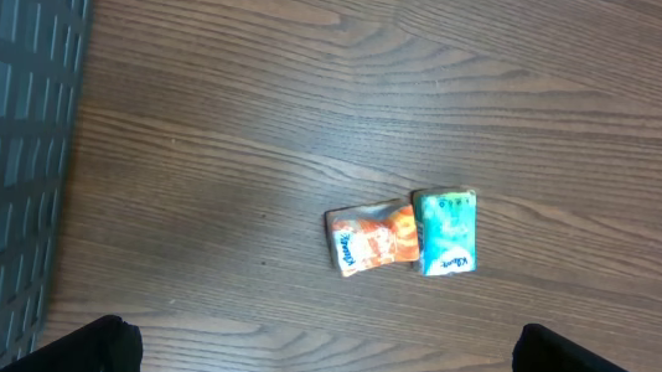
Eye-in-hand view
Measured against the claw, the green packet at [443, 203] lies right.
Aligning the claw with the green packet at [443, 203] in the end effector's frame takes 10.4 cm to the right and 8.6 cm down.
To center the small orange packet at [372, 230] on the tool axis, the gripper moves 4.2 cm to the right and 10.2 cm down.
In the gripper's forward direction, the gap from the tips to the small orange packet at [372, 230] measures 22.4 cm.
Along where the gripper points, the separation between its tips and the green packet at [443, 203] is 24.1 cm.
